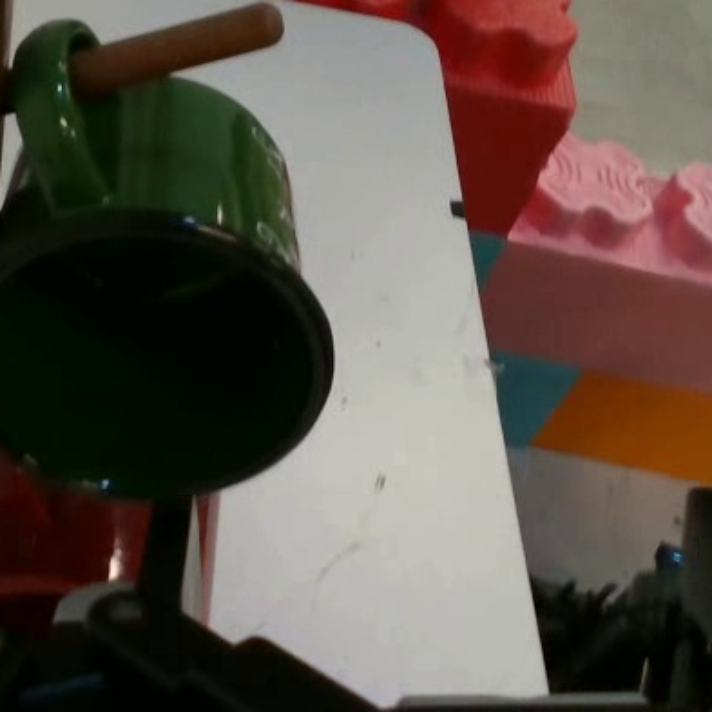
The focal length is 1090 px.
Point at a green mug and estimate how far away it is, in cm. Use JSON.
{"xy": [140, 336], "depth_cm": 30.7}
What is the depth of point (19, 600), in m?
0.33
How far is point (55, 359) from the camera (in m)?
0.29
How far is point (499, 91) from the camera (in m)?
0.95
